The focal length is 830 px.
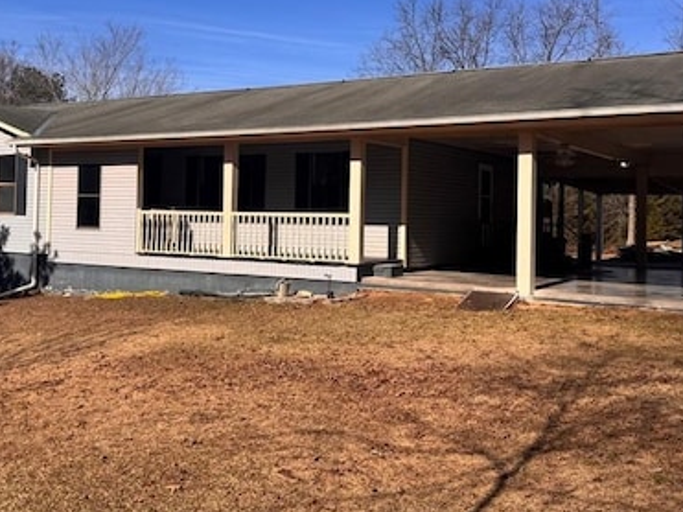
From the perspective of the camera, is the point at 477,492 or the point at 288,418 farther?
the point at 288,418

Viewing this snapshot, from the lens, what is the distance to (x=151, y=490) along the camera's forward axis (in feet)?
16.0

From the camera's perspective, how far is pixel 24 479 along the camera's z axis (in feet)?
16.9

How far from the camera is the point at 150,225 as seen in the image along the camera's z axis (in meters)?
16.2

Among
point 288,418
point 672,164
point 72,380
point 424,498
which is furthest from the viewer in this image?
point 672,164

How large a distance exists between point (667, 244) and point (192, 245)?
24.2 m

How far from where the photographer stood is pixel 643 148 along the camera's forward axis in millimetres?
16014

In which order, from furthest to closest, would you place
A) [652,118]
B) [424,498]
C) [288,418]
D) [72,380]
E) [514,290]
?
[514,290] → [652,118] → [72,380] → [288,418] → [424,498]

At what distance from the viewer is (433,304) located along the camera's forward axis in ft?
39.9

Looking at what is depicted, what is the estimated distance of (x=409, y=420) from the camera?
6.31 metres

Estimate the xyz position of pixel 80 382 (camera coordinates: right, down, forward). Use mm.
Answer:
(-2457, 1178, 7848)

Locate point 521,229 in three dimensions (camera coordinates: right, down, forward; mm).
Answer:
(2567, -391, 11956)

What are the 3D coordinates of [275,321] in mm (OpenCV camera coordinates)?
(-896, 870, 11273)

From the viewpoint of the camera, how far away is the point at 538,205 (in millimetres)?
18804

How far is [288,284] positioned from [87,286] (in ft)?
17.2

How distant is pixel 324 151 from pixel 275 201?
1517 millimetres

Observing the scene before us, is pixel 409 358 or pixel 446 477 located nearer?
pixel 446 477

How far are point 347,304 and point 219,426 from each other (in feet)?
21.4

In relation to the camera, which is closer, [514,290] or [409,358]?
[409,358]

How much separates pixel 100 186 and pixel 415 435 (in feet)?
41.1

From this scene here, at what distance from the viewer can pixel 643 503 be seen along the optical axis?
179 inches

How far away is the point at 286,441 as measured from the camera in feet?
19.1

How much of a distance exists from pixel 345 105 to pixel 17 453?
10.2m
